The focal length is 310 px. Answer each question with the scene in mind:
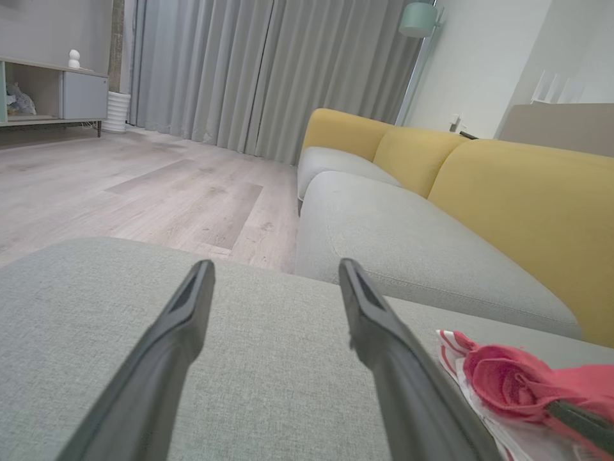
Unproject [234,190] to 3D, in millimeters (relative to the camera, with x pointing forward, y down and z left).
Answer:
(2048, -266, 484)

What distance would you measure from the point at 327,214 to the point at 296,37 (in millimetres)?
3000

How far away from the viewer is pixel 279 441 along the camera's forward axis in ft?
0.616

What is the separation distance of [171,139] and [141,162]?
129.8 centimetres

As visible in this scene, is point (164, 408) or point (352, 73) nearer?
point (164, 408)

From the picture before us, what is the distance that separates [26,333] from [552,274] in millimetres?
1041

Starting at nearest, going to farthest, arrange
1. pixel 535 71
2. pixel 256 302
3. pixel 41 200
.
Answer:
pixel 256 302
pixel 41 200
pixel 535 71

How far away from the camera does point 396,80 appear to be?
11.119 ft

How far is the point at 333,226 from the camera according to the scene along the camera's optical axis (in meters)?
0.783

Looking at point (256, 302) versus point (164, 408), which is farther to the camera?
point (256, 302)

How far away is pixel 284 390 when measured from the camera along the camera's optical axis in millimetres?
225

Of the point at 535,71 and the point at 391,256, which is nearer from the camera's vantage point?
the point at 391,256

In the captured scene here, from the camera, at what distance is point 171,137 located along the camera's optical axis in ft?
10.538

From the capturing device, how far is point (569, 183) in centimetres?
89.0

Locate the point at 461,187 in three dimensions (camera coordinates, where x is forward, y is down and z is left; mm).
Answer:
(1384, -178, -644)

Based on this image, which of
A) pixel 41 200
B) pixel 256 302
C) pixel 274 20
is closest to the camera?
pixel 256 302

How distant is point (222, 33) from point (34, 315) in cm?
364.7

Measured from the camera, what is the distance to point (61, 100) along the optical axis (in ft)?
6.283

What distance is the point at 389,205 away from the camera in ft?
3.456

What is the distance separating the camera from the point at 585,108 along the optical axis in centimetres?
126.9

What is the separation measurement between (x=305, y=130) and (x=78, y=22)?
221.8 cm

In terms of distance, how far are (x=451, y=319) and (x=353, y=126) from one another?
2505 millimetres

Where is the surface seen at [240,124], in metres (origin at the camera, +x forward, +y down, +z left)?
(3.450, -1.175, 0.745)
